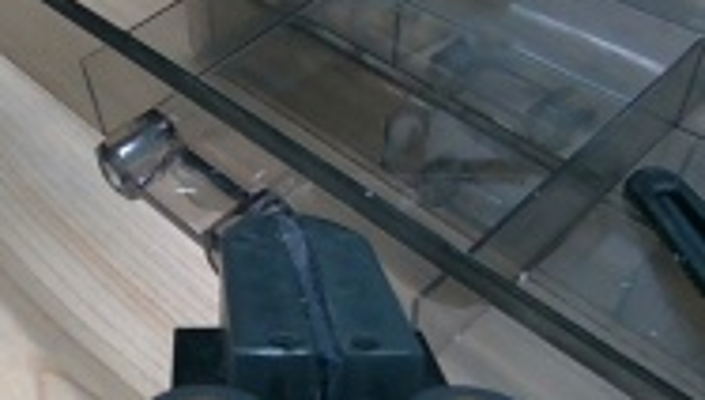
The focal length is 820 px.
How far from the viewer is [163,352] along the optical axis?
0.630 feet

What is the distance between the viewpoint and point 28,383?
0.605 ft

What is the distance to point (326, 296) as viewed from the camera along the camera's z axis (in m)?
0.09

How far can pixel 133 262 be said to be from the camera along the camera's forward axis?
21.2 centimetres

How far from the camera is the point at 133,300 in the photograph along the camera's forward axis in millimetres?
203

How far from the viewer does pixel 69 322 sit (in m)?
0.20

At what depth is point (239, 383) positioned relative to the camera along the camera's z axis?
7.9 centimetres

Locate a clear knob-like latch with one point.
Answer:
(175, 179)

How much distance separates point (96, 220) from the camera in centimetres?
22.2
